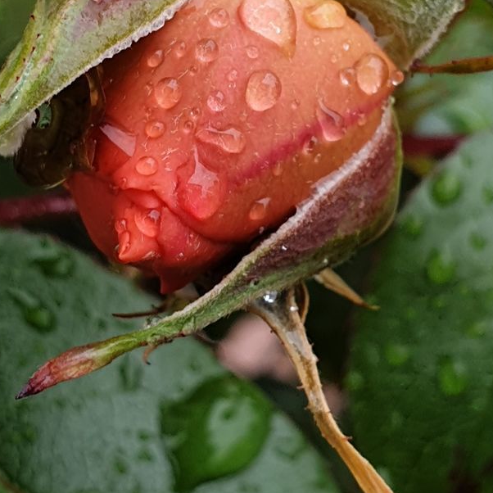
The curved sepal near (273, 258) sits 83 mm from the camera.
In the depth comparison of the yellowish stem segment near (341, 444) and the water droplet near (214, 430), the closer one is the yellowish stem segment.
